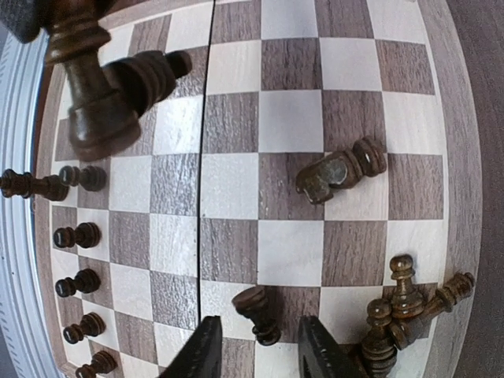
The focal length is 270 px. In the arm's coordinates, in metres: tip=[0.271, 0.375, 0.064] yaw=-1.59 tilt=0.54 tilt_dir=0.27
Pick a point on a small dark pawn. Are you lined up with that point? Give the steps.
Small dark pawn: at (91, 326)
Going straight down, the gripper lands at: (265, 316)
Offset right in the image: about -0.109 m
Offset up in the image: about -0.026 m
Image right, in the arm's axes = (cos(yaw), sin(yaw)) = (cos(-1.59), sin(-1.59)) = (-0.019, -1.000)
Image up, in the arm's axes = (-sin(yaw), cos(yaw)) = (1.000, -0.019)
Move = offset right * image right + offset up * image up = -0.109 * (-0.019, -1.000) + (-0.026) * (1.000, -0.019) = (-0.024, 0.109) m
New position = tip + move = (0.271, 0.375) + (-0.024, 0.109) = (0.247, 0.484) m
Distance to move = sqrt((-0.024)^2 + 0.109^2) = 0.112 m
Lined up (within 0.02 m)? 0.112 >= 0.02, so no
